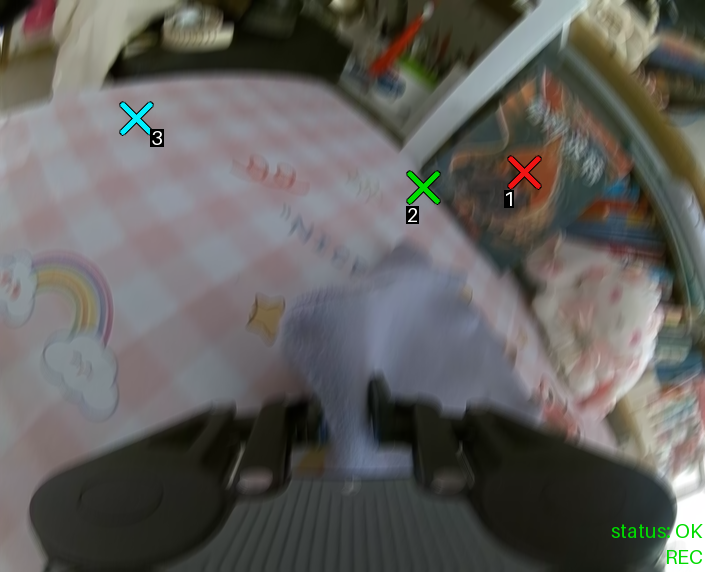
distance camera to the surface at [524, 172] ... 34cm
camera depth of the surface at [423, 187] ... 40cm
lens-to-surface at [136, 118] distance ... 20cm
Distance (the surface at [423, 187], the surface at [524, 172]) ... 13cm
